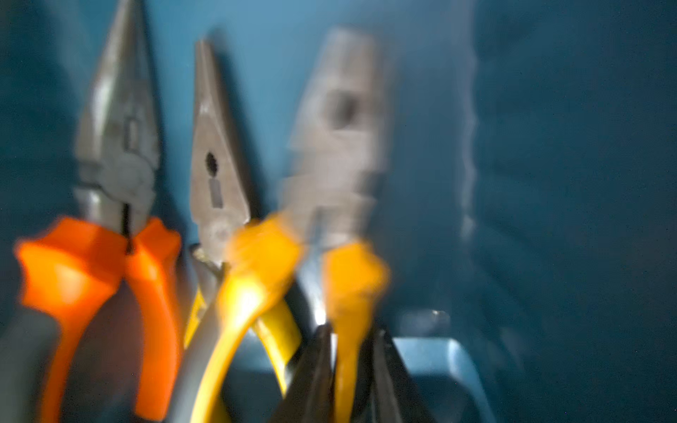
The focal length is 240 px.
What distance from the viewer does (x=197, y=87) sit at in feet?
0.238

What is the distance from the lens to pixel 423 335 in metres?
0.097

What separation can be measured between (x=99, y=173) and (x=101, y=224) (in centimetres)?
1.4

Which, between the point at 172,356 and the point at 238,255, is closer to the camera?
the point at 238,255

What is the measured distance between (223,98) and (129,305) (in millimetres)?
81

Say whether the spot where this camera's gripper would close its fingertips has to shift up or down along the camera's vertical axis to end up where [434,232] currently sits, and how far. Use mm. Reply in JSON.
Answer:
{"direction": "up", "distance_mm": 42}

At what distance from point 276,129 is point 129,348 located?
0.316 ft

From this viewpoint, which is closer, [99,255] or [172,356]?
[99,255]

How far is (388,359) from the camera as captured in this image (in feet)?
0.223

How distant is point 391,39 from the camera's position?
0.249 ft

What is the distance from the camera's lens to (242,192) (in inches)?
2.91

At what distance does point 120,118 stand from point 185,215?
1.38 inches

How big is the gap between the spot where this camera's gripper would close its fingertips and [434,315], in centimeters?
3.7

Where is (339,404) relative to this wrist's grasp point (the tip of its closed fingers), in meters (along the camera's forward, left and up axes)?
(-0.023, 0.002, -0.005)

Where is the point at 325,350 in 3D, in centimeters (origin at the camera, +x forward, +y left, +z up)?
(7.4, 0.6, -4.2)

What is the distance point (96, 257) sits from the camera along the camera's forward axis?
6.9 centimetres

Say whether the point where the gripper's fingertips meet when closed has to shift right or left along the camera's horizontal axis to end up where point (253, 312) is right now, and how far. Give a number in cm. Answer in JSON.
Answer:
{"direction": "left", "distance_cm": 2.7}

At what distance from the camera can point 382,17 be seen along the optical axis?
0.075 meters

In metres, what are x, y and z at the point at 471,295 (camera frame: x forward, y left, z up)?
(0.088, -0.047, -0.031)

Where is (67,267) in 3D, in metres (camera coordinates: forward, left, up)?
(0.064, 0.075, -0.015)

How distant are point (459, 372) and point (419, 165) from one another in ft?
0.259

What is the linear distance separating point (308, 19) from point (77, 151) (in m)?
0.081

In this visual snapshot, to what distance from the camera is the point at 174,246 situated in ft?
0.295

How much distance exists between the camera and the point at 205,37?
0.079m
